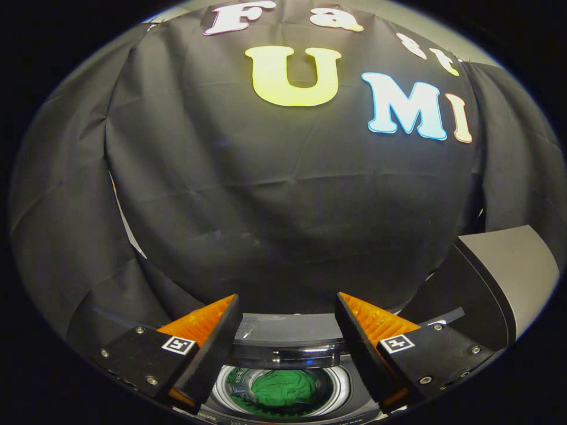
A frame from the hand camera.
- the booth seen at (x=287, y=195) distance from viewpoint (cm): 62.8
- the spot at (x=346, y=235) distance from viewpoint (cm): 70.9
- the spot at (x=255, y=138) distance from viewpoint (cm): 54.2
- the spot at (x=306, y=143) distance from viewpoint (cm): 57.3
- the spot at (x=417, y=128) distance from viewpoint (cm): 54.2
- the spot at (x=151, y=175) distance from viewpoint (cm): 47.7
